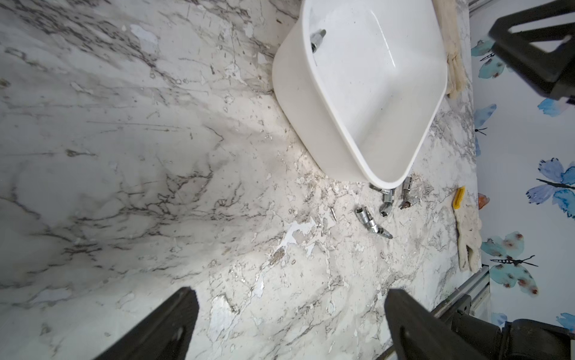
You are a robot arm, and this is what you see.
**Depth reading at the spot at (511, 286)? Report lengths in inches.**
~21.6 inches.

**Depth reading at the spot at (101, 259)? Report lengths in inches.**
~4.6 inches.

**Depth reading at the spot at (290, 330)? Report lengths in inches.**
~7.4 inches.

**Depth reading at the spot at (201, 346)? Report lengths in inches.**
~5.7 inches.

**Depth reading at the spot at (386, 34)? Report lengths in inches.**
~11.9 inches.

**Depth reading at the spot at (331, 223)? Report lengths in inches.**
~8.9 inches.

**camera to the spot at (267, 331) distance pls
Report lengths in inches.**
~6.9 inches.

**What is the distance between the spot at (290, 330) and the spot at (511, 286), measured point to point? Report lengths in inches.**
~28.3 inches.

